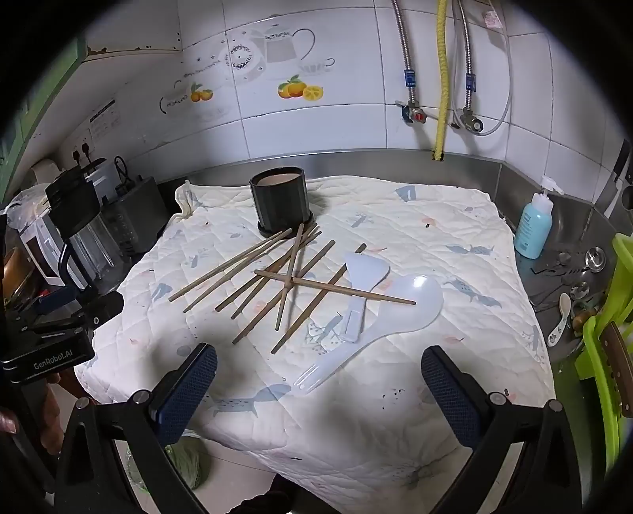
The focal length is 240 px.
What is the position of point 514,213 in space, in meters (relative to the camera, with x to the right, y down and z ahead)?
(0.460, -0.139, 0.418)

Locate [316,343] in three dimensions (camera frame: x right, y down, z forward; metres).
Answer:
(-0.002, 0.083, 0.275)

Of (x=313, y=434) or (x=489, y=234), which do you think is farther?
(x=489, y=234)

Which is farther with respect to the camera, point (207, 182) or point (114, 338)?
point (207, 182)

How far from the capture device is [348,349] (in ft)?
0.814

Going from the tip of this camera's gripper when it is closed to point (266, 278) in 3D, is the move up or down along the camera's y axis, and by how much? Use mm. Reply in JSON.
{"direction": "up", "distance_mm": 27}

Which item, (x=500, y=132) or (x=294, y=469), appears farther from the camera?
(x=500, y=132)

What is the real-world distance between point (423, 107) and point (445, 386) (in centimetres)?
55.5

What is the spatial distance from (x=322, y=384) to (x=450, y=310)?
188mm

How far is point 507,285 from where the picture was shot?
29.4 centimetres

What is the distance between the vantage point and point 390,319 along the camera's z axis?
0.279 metres

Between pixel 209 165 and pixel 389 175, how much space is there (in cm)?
46.1

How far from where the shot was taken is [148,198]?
0.487 metres

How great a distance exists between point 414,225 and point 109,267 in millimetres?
674

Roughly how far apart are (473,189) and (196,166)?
72.5 cm

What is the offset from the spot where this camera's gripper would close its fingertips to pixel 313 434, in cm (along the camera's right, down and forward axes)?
(-0.6, 11.9, 6.7)

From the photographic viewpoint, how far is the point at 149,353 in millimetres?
278

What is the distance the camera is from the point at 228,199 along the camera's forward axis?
576 millimetres

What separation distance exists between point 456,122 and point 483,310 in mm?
421

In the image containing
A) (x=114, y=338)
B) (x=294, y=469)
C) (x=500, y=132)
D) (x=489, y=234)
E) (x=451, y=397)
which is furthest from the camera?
(x=500, y=132)

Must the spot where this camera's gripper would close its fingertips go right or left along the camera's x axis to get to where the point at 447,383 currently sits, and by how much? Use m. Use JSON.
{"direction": "right", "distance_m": 0.051}

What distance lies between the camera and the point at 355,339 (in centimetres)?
25.1

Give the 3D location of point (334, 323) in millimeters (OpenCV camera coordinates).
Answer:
(19, 62, 294)

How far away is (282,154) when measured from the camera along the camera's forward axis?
523 mm

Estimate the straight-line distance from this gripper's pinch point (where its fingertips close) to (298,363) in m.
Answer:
0.145

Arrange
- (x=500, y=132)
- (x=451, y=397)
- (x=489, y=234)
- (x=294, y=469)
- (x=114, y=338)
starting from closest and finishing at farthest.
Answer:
(x=451, y=397), (x=294, y=469), (x=114, y=338), (x=489, y=234), (x=500, y=132)

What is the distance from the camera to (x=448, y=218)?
435 millimetres
